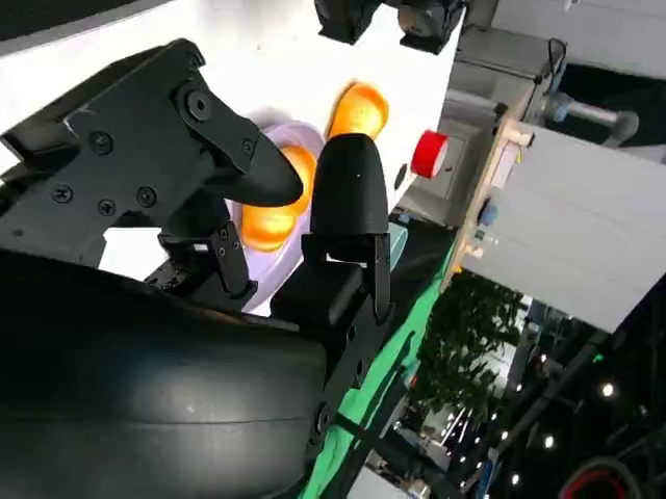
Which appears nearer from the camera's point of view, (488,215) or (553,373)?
(488,215)

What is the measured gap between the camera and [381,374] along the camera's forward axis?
41.14 inches

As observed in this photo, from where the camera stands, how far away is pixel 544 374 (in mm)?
4435

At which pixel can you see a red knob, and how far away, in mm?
(427,155), 831 mm

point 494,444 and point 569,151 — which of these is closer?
point 569,151

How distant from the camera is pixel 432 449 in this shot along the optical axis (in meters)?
4.491

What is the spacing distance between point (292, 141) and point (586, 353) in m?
4.729

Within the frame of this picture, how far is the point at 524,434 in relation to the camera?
4464mm

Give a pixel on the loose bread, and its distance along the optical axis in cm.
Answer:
[359, 109], 45.4 cm

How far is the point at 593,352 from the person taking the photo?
4137 millimetres

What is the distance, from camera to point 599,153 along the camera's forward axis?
2011 millimetres

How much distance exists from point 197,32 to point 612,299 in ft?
9.492

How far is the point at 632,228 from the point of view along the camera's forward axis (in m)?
2.163

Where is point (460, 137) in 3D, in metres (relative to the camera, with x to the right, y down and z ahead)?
(0.693, -0.635, 2.220)

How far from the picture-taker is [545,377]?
4432 mm

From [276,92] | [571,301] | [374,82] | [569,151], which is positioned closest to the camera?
[276,92]

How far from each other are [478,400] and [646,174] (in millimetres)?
3033

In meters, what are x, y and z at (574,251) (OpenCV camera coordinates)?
(1.426, -0.016, 2.391)

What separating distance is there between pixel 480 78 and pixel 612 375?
3448 mm
